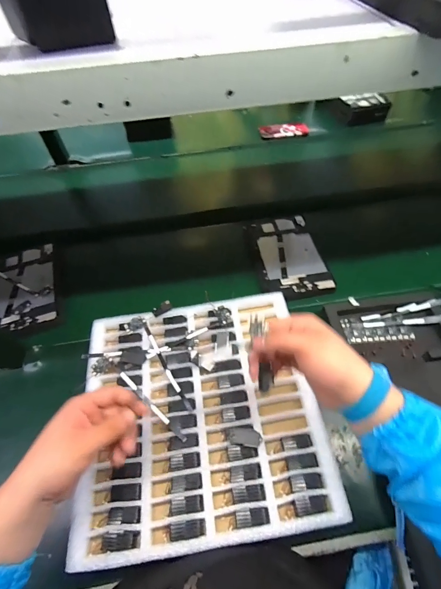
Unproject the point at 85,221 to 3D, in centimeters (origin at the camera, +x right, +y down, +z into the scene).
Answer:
(-49.9, -26.9, 114.5)

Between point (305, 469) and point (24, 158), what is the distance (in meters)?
1.367

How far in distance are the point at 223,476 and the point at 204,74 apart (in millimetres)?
474

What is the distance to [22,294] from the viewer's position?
696mm

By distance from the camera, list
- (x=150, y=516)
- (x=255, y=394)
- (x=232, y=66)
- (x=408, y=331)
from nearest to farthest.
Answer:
(x=232, y=66) → (x=150, y=516) → (x=255, y=394) → (x=408, y=331)

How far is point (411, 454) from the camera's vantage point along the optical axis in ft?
0.916

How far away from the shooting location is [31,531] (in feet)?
1.027

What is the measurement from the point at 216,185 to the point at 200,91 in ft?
4.085

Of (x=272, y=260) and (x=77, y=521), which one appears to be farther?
(x=272, y=260)

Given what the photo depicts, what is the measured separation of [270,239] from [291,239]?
4.8 centimetres

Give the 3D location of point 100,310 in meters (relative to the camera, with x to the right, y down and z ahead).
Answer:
(-0.263, 0.034, 0.680)

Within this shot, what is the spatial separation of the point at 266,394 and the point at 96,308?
41.9 centimetres

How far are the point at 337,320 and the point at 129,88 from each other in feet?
1.625

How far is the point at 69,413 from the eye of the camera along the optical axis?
33.5 cm

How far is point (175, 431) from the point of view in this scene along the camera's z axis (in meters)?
0.439

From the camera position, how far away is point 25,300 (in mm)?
684

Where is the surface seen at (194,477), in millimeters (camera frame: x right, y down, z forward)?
(-35, 240, 409)

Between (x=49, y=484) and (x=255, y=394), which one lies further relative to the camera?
(x=255, y=394)

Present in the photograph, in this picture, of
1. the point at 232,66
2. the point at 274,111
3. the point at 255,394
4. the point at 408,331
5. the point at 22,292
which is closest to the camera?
the point at 232,66

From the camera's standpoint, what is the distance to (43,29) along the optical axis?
28.8 cm

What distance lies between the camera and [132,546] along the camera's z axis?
37.5 cm

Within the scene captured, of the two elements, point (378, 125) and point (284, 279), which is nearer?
point (284, 279)

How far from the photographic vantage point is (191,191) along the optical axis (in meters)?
1.450
